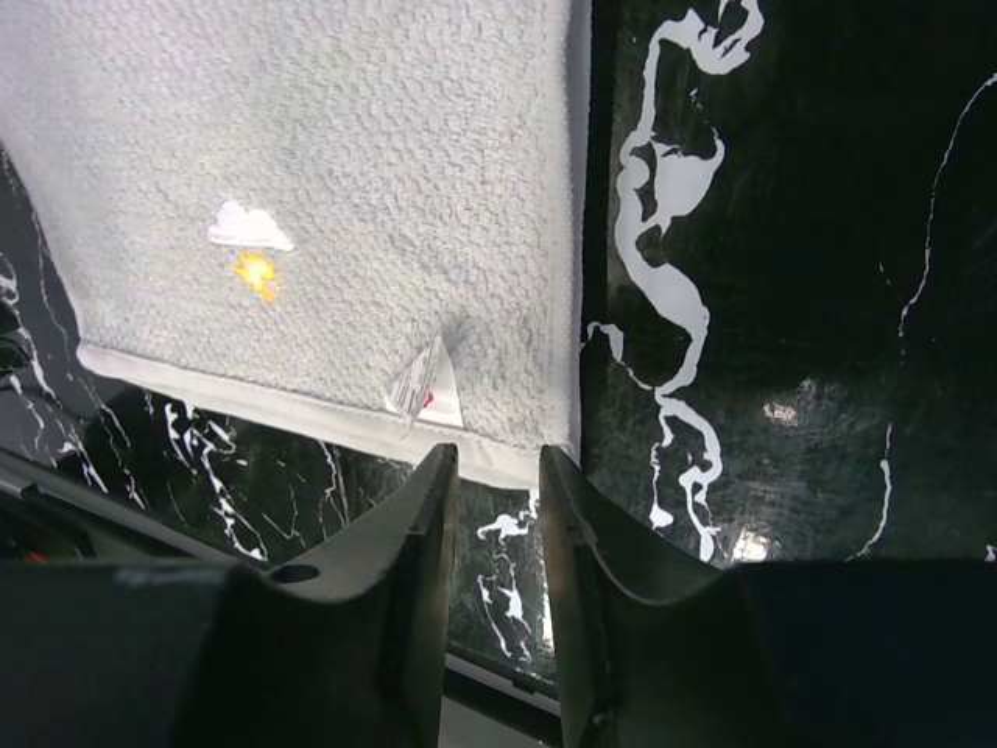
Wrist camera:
The approach-axis offset between the TCP and the towel at (309,203) is 84 millimetres.
To line the gripper up with the towel at (309,203), it needs to move 59 millimetres left.
